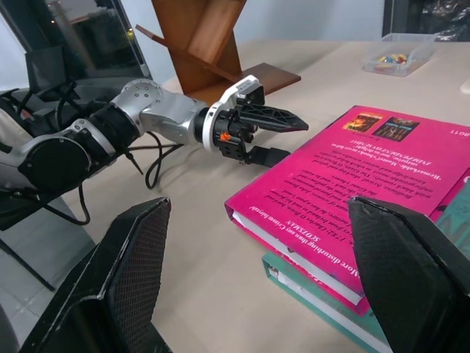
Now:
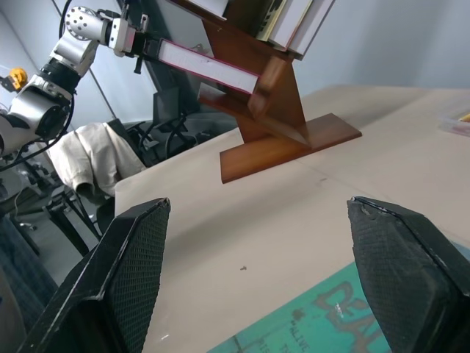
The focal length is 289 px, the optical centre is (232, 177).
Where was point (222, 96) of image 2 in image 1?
[166, 40]
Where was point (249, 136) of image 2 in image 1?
[188, 87]
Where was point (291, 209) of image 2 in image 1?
[266, 143]
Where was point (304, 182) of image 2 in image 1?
hidden
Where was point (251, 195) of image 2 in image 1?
hidden
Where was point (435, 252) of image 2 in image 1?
on the gripper
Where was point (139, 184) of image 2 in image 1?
hidden
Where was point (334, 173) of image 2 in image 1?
[291, 110]
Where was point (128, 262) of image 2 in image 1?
on the gripper
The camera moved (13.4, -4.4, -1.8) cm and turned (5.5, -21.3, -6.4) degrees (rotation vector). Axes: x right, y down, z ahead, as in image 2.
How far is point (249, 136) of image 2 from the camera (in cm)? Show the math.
Same point in image 1: (188, 87)
Lens distortion: small
Corrected for the turn = (188, 87) rotated by (-5.5, 21.3, 6.4) degrees = (305, 117)
Parallax in x = 305 − 249 = 56 px
Pixels from centre = 305 − 232 = 73 px
Depth = (focal length × move right − pixels from centre × move ahead) / parallax = (289 × 13.4 − 73 × (-1.8)) / 56 = (3872.6 − (-131.4)) / 56 = 4004 / 56 = 71.5 cm
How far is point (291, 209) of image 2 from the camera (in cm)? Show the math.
Same point in image 1: (266, 143)
Lens distortion: small
Corrected for the turn = (266, 143) rotated by (-5.5, 21.3, 6.4) degrees = (388, 180)
Parallax in x = 388 − 291 = 97 px
Pixels from centre = 388 − 232 = 156 px
Depth = (focal length × move right − pixels from centre × move ahead) / parallax = (289 × 13.4 − 156 × (-1.8)) / 97 = (3872.6 − (-280.8)) / 97 = 4153.4 / 97 = 42.8 cm
